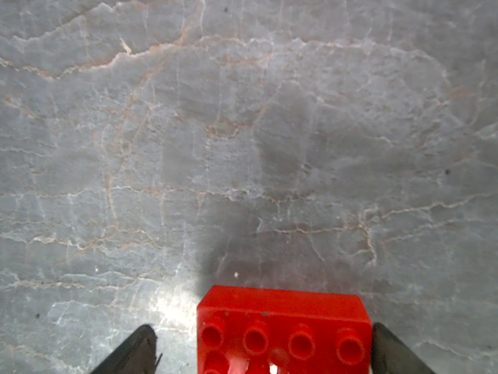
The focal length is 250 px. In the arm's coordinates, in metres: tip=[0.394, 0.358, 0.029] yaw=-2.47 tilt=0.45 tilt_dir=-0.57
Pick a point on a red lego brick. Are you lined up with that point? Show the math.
Red lego brick: at (283, 345)
Spot straight below the gripper: (263, 336)
Gap right in the picture ≈ 0.008 m
Gap up in the picture ≈ 0.001 m
Picture right, in the arm's axes = (cos(yaw), sin(yaw)) = (cos(-2.47), sin(-2.47)) = (-0.783, -0.622)
Picture up, in the arm's axes = (-sin(yaw), cos(yaw)) = (0.622, -0.783)
Move = gap right × picture right + gap up × picture up = 0.008 × (-0.783, -0.622) + 0.001 × (0.622, -0.783) = (-0.006, -0.006) m
Goal = tip + move = (0.394, 0.358) + (-0.006, -0.006) = (0.388, 0.352) m
Distance to move = √((-0.006)² + (-0.006)²) = 0.008 m
Lined up (within 0.02 m)? 0.008 < 0.02, so yes
